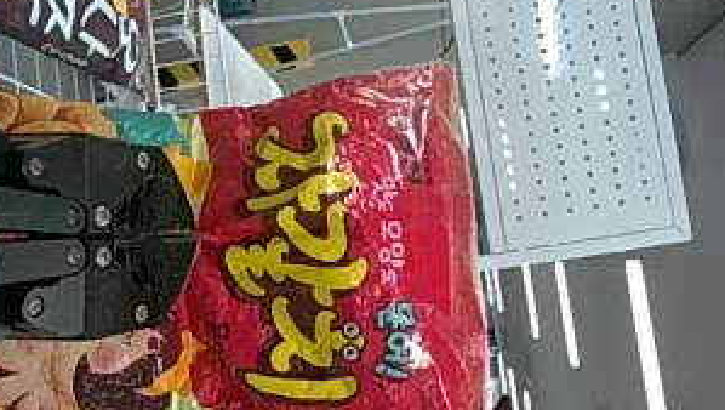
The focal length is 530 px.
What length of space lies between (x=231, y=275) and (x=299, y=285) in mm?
27

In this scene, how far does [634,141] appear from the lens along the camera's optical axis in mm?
522

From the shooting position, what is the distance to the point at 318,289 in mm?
191

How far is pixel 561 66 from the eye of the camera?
54.4cm

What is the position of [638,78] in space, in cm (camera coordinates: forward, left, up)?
(53.1, -27.9, 12.7)

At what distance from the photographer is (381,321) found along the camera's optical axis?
0.613 ft

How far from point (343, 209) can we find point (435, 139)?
0.044m

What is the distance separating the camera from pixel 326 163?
195 millimetres

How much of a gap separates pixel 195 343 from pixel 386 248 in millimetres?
84

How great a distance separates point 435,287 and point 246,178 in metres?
0.083

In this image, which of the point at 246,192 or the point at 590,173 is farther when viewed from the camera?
the point at 590,173

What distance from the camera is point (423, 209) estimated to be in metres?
0.192

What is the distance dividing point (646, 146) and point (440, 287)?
426 millimetres

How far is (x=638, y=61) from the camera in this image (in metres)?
0.534

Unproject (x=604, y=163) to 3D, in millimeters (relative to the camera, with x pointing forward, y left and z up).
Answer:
(522, -242, 41)

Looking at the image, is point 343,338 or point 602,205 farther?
point 602,205

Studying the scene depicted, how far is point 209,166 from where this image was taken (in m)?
0.212

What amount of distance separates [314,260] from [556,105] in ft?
1.391

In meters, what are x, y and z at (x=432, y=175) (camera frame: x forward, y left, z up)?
(0.196, -0.026, 0.011)

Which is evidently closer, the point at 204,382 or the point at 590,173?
the point at 204,382

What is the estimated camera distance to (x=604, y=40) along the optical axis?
1.783 feet
